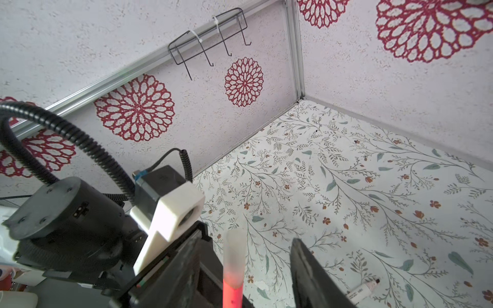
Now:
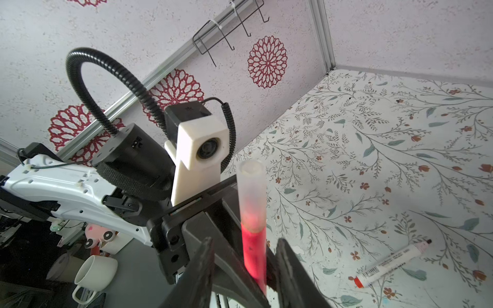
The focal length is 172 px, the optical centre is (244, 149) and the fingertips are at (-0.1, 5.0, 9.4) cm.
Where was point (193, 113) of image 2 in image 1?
[169, 183]
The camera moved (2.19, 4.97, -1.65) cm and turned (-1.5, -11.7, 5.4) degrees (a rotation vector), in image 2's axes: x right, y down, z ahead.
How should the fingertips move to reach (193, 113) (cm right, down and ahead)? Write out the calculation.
Same point in image 1: (169, 183)
Lens distortion: small
Corrected for the turn = (169, 183) rotated by (1.5, 11.7, -5.4) degrees = (211, 181)
Shift in y = 181 - 113 = 68 px
Pixels from centre = 181 - 149 = 32 px
Depth = (focal length · move down - pixels from centre · move ahead) / shift = (172 · 4.97 - 32 · (-1.65)) / 68 = (854.84 - (-52.8)) / 68 = 907.64 / 68 = 13.3 cm
Right of the camera ≈ -4.0 cm
Down from the camera ≈ -2.6 cm
From the fingertips = (right, down, depth) - fingertips = (-4.0, -2.6, 13.3) - (-0.1, 5.0, 9.4) = (-3.9, -7.6, 3.9) cm
Between the fingers? no
